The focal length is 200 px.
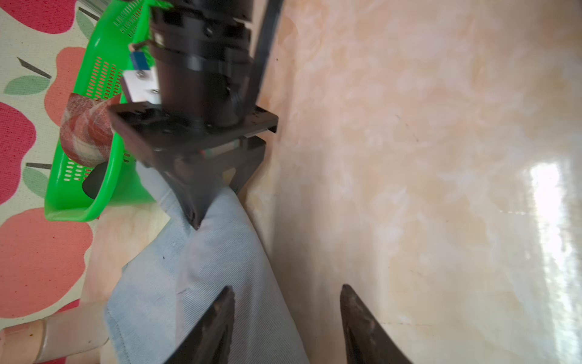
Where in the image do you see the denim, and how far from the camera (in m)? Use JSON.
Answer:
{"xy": [188, 284], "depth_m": 0.137}

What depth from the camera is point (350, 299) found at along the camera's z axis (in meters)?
0.082

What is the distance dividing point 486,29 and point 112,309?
0.452 metres

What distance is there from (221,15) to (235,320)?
0.159 metres

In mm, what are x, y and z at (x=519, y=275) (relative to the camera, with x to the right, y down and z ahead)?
(136, 53, 120)

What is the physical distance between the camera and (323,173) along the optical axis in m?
0.197

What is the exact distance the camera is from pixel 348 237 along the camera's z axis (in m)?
0.173

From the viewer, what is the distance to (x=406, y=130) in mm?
167

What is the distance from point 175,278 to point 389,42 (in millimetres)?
302

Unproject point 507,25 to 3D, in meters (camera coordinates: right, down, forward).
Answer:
(0.159, -0.103, 0.147)

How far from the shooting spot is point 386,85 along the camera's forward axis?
0.183 meters

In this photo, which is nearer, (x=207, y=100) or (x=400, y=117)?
(x=207, y=100)

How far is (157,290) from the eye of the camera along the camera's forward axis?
220 mm

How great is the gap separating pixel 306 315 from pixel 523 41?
0.251m

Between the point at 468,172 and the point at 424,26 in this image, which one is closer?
the point at 468,172

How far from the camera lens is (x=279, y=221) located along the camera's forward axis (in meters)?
0.211

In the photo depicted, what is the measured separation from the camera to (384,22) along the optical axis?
0.645 ft

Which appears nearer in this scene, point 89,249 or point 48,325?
point 48,325
